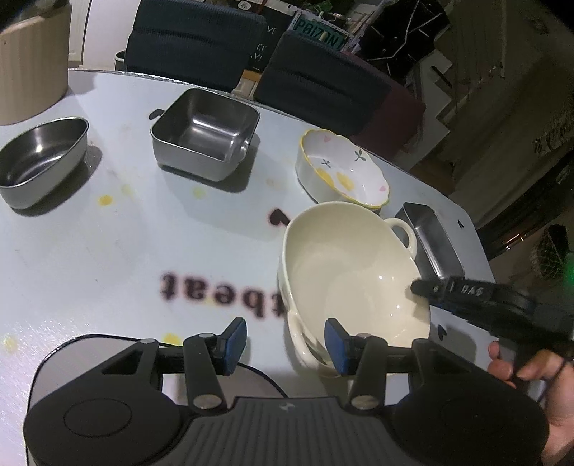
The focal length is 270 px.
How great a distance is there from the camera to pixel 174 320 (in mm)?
203

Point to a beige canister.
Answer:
(28, 68)

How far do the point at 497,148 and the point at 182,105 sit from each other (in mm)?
3041

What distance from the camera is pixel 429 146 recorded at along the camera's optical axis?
6.771 feet

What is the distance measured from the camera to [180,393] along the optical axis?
16.9 centimetres

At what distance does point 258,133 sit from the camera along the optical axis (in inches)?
14.66

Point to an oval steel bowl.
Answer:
(39, 161)

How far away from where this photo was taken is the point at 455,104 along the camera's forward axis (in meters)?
1.625

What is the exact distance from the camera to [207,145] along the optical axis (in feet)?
1.036

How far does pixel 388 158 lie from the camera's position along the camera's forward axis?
210.2 cm

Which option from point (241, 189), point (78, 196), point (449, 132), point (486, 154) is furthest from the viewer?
point (486, 154)

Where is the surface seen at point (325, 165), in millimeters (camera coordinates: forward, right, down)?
(382, 59, -145)

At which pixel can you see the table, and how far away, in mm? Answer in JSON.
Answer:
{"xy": [107, 251], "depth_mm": 200}

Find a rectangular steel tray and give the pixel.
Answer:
[428,243]

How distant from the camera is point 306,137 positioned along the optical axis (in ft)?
1.138

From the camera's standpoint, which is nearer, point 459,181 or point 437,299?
point 437,299

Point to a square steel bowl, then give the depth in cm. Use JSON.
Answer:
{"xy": [204, 132], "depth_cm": 32.3}

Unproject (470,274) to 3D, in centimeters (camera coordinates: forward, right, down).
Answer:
(48.8, 40.4, 2.6)

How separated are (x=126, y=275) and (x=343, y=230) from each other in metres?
0.223

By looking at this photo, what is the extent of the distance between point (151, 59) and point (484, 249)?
2938 millimetres

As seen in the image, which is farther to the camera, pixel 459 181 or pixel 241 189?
pixel 459 181

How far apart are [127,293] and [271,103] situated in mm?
759
